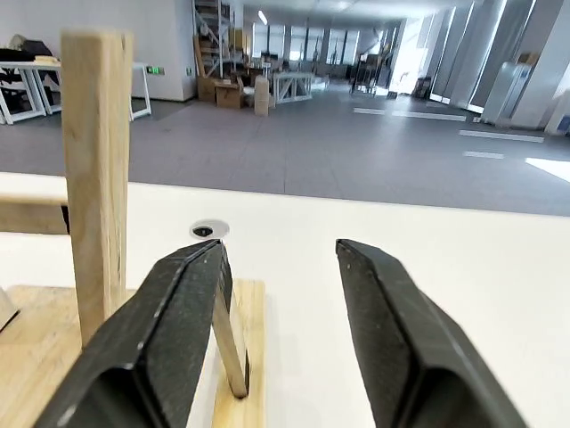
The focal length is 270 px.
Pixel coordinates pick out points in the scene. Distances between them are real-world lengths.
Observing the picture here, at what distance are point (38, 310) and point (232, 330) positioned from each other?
0.661ft

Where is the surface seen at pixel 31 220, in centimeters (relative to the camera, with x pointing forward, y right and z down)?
(17.1, -15.8, -0.7)

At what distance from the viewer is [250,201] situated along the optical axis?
0.478 m

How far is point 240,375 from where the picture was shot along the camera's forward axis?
0.178 metres

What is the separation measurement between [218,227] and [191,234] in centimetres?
4.0

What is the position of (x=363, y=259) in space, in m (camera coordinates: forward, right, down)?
(0.077, 0.023, 0.008)

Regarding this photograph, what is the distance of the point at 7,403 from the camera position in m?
0.169

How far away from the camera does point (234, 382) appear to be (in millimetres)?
182

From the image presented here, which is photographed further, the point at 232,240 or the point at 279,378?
the point at 232,240

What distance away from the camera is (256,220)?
42.8 centimetres

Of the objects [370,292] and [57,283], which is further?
[57,283]

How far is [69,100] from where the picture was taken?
0.125m

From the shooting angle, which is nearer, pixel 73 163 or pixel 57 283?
pixel 73 163

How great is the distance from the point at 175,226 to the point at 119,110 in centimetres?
26.6

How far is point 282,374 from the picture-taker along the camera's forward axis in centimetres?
22.7

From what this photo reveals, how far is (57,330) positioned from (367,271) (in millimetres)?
263

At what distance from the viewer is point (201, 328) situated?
0.260ft

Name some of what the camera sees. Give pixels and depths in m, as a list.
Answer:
- crossbar (230, 343): 0.159 m
